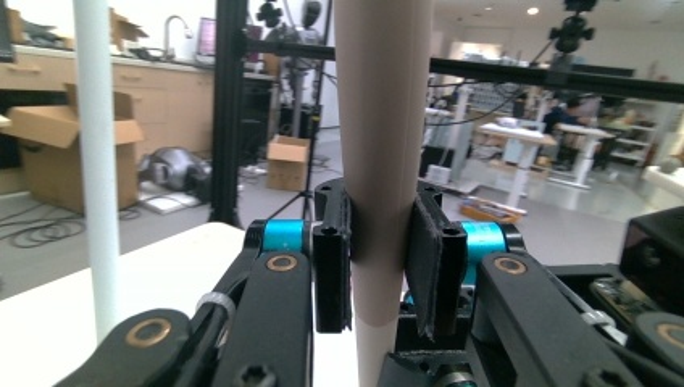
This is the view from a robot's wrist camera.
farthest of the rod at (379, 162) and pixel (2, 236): pixel (2, 236)
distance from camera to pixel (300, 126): 357.1 centimeters
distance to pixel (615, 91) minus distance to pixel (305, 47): -33.2 centimeters
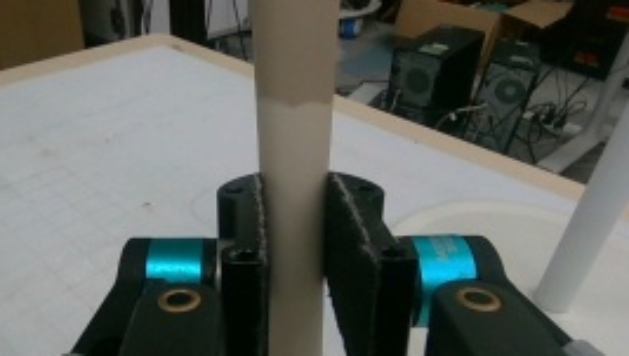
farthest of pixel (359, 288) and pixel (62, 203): pixel (62, 203)
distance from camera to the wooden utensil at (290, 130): 8.7 centimeters
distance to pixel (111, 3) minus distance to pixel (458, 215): 176.5 centimeters
